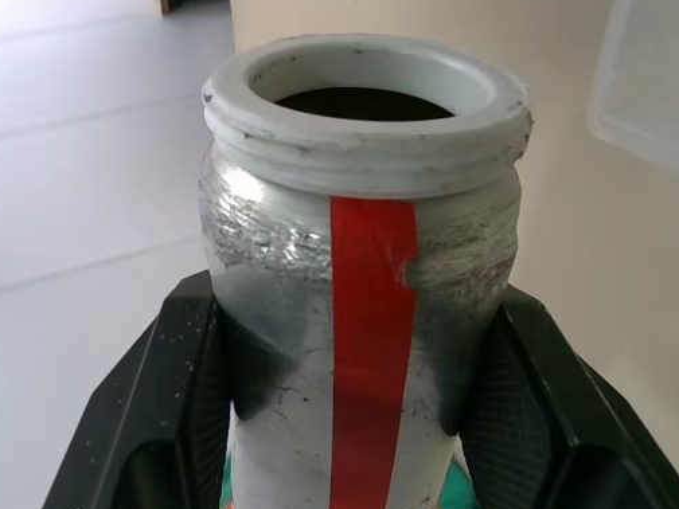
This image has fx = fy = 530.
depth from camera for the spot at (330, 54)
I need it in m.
0.076 m
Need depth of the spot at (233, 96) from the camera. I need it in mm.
62 mm
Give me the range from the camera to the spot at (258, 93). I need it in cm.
7.2 cm
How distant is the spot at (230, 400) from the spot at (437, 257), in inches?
1.7 in
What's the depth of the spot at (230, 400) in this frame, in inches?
3.3 in
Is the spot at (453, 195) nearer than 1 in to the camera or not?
nope
